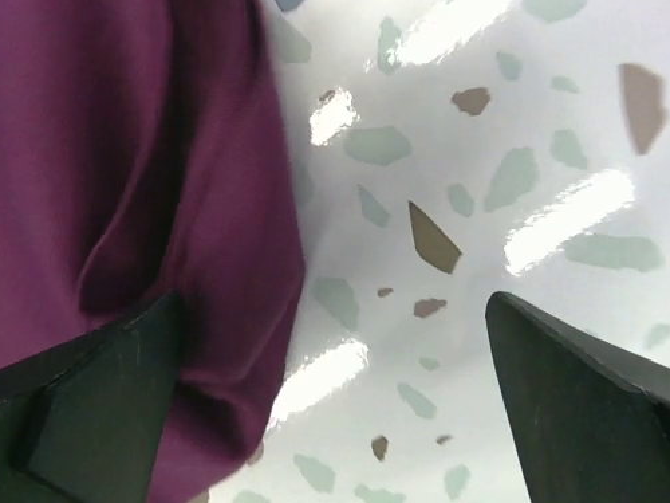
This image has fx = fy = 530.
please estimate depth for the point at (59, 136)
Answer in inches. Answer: ~6 in
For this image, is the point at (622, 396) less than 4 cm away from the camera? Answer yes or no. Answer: no
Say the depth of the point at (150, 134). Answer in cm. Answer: ~16 cm
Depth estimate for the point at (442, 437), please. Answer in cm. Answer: ~19 cm
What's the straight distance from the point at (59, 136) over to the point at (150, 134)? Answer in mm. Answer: ~27 mm
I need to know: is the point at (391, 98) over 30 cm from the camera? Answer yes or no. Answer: no
